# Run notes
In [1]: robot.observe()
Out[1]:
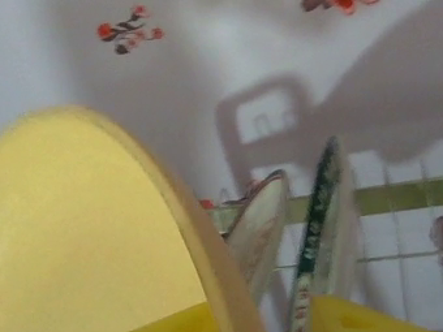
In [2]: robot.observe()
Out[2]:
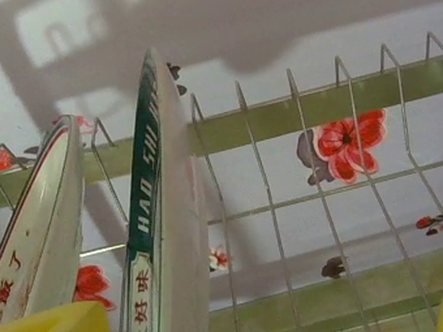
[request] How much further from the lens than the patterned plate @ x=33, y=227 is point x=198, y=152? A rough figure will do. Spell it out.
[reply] Forty-three millimetres
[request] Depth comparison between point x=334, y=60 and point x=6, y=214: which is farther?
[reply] Point x=6, y=214
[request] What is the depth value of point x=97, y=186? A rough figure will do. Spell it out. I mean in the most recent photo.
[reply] Four hundred eighty-five millimetres
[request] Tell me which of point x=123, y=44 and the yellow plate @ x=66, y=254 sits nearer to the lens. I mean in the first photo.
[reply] The yellow plate @ x=66, y=254
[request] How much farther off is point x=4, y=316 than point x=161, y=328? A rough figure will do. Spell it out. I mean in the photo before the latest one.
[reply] One hundred seven millimetres
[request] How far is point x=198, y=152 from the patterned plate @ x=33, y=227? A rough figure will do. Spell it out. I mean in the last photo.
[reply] One hundred five millimetres
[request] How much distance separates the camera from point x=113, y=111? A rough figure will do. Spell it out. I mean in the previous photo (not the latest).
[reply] Five hundred seventy-four millimetres
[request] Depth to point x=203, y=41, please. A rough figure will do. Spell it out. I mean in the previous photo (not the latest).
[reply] Five hundred seven millimetres
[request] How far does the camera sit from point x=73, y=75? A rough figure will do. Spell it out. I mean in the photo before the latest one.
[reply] Five hundred sixty-one millimetres
